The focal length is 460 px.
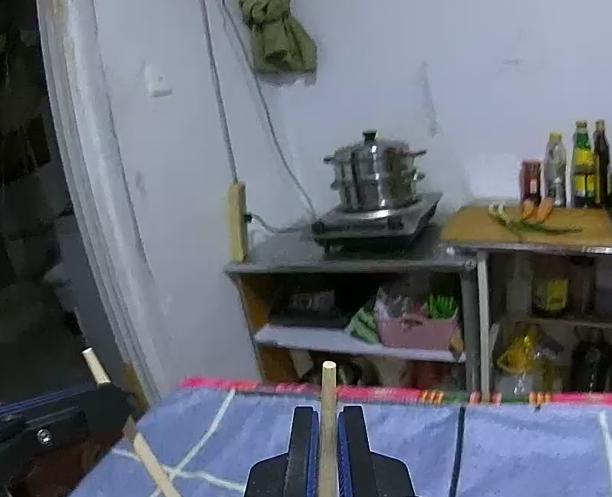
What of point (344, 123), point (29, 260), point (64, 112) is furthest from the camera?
point (29, 260)

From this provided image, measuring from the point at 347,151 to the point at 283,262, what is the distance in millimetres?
362

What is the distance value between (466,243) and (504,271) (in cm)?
31.6

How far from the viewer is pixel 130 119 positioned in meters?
1.097

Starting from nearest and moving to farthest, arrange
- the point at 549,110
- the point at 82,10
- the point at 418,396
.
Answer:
the point at 418,396, the point at 82,10, the point at 549,110

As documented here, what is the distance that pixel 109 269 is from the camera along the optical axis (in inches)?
46.24

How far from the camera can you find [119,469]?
49.8 cm

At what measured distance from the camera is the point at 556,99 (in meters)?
1.205

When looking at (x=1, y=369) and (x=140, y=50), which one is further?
(x=1, y=369)

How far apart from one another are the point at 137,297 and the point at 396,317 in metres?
0.702

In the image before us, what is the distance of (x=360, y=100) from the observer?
1533 millimetres

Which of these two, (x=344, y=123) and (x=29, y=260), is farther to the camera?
(x=29, y=260)

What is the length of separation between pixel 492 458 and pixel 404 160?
974mm

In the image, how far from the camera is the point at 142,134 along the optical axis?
113.3cm

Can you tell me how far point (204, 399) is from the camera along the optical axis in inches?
24.25

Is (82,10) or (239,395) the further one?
(82,10)

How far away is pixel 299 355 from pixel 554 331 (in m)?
0.887

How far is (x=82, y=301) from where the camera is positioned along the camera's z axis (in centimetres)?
185.3

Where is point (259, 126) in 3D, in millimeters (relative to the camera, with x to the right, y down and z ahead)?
(-160, -421, 1528)

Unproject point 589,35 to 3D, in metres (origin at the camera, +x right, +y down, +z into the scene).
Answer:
(0.840, -0.683, 1.085)

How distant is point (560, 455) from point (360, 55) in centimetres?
141.2

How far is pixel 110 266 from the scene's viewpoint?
116.1 cm

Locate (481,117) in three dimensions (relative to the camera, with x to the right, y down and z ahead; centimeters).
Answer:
(55.3, -43.2, 134.8)
